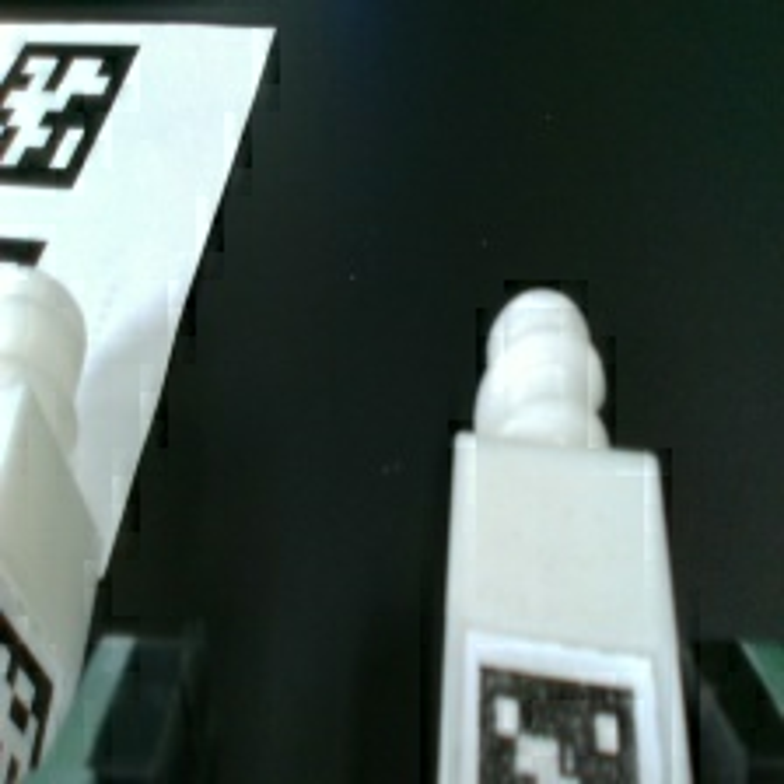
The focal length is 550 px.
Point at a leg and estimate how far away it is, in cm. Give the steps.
Pixel: (561, 526)
Edge pixels: (453, 537), (666, 537)
Span in pixels = 666 - 453 = 213 px
Physical span ≈ 3.2 cm
Distance = focal length * physical span / span in pixels = 550 * 3.2 / 213 = 8.3 cm
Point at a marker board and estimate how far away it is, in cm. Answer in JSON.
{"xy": [134, 194], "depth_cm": 17.5}
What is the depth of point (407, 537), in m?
0.121
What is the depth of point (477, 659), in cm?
7.8
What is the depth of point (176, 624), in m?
0.116
